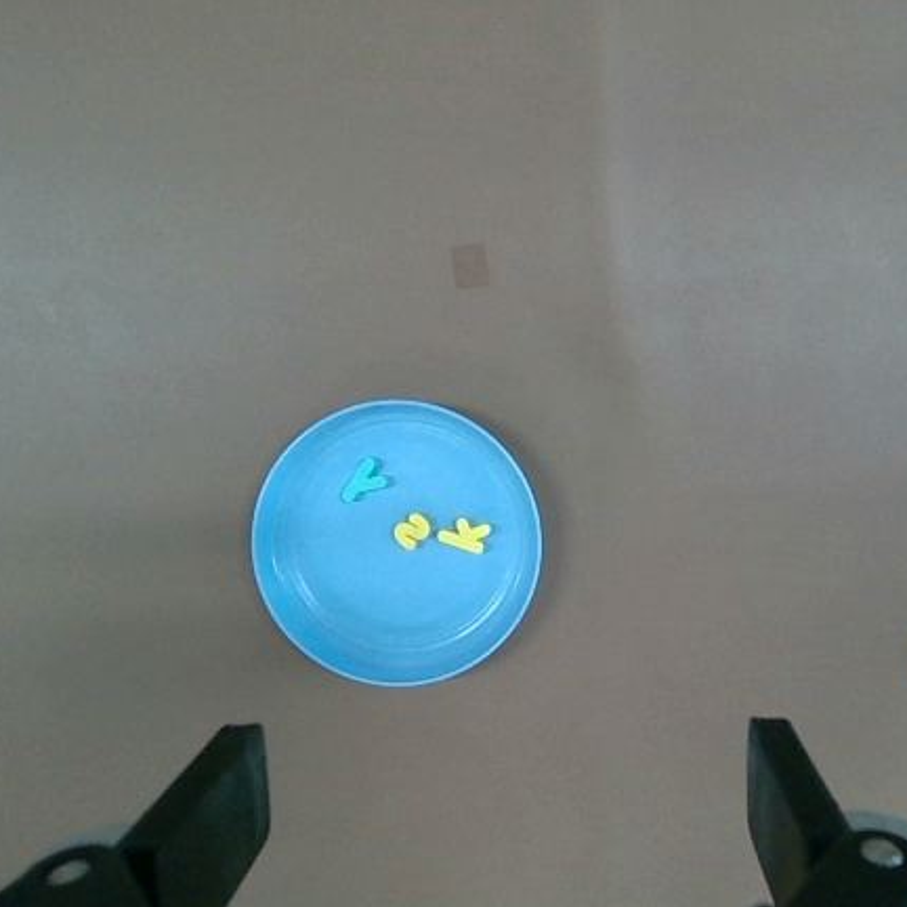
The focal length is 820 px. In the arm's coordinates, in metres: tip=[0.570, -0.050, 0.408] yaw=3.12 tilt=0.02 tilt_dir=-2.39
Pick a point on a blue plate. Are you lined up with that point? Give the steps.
Blue plate: pixel (395, 607)
Going straight down, the gripper lands at: (541, 473)
Error right in the image ≈ -0.106 m
Error up in the image ≈ -0.094 m
Image right, in the arm's axes = (cos(yaw), sin(yaw)) = (cos(3.12), sin(3.12)) = (-1.000, 0.022)
Image up, in the arm's axes = (-sin(yaw), cos(yaw)) = (-0.022, -1.000)
Move = error right × image right + error up × image up = -0.106 × (-1.000, 0.022) + (-0.094) × (-0.022, -1.000) = (0.108, 0.092) m
Target = tip + move = (0.570, -0.050) + (0.108, 0.092) = (0.678, 0.042) m
Length of the move = √(0.108² + 0.092²) = 0.142 m
Lined up (within 0.02 m)? 0.142 ≥ 0.02, so no
